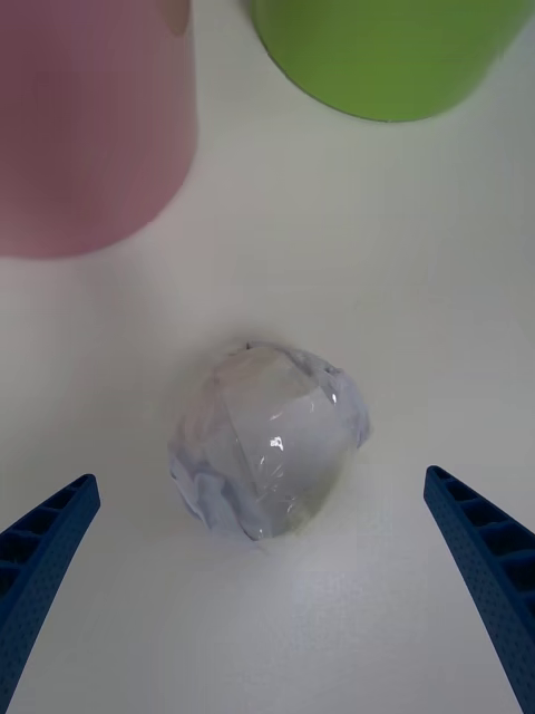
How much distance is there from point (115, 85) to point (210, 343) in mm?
111

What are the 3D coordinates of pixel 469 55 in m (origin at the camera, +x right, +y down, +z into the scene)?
(0.100, -0.149, 0.213)

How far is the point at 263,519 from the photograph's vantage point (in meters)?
0.144

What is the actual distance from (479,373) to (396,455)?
62 mm

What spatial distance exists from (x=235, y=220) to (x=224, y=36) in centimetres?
11.7

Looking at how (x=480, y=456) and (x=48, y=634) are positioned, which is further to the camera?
(x=480, y=456)

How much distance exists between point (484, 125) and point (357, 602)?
0.268 meters

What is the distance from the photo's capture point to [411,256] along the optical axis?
23.2 cm

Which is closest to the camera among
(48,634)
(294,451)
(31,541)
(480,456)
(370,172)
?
(31,541)

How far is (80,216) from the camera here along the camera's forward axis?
187mm

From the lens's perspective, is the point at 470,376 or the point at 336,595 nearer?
the point at 336,595

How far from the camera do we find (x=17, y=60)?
4.43 inches

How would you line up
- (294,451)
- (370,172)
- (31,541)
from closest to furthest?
(31,541), (294,451), (370,172)

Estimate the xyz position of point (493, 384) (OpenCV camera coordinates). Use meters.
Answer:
(0.115, 0.013, 0.219)

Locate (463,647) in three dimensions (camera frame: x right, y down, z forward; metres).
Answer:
(0.088, 0.129, 0.193)

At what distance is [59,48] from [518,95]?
26.5cm

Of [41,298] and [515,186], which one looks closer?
[41,298]

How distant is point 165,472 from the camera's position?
19.7 centimetres

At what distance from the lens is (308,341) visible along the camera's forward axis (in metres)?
0.217

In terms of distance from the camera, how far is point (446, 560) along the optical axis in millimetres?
200

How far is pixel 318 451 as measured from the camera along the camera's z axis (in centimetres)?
14.6

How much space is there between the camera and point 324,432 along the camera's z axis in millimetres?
146

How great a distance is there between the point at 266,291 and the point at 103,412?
98 millimetres
